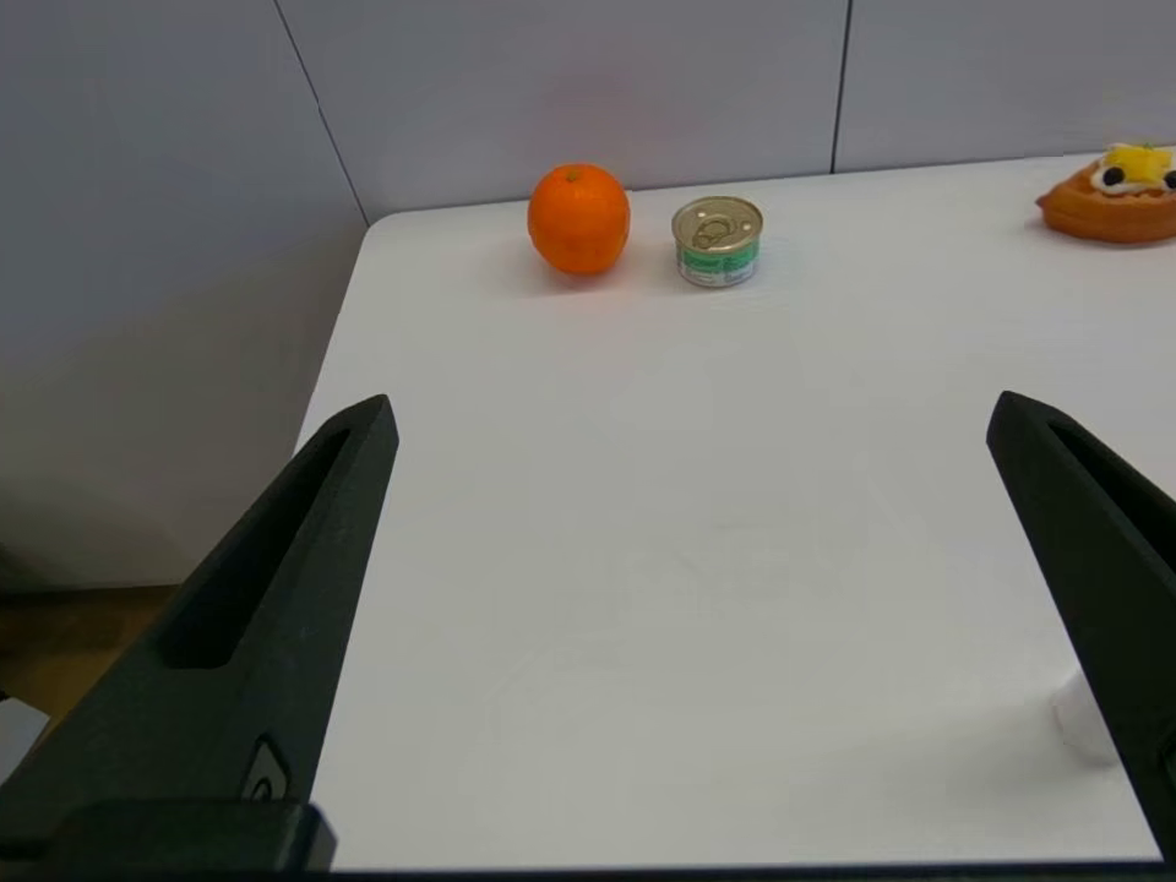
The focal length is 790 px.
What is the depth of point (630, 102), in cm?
61.3
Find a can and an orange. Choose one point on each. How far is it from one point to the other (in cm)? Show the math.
Can: pixel (716, 224), depth ≈ 57.2 cm
Orange: pixel (580, 212), depth ≈ 55.1 cm
Difference in the image plane ≈ 9.7 cm
Depth difference = 57.2 - 55.1 = 2.1 cm
Total distance = sqrt(difference in the image plane^2 + depth difference^2) = sqrt(9.7^2 + 2.1^2) = 9.9 cm
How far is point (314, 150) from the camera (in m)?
0.64
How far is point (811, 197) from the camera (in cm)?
64.2
